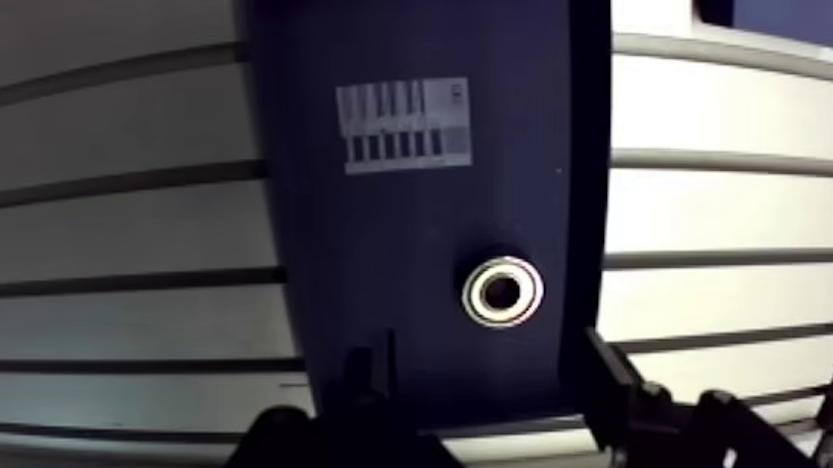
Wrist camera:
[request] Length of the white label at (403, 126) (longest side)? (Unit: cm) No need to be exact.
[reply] 5 centimeters
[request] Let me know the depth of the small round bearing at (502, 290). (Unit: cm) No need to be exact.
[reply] 25 centimeters
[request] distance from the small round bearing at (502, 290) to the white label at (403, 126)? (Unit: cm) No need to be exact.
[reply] 8 centimeters
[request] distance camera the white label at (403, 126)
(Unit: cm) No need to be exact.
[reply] 22 centimeters
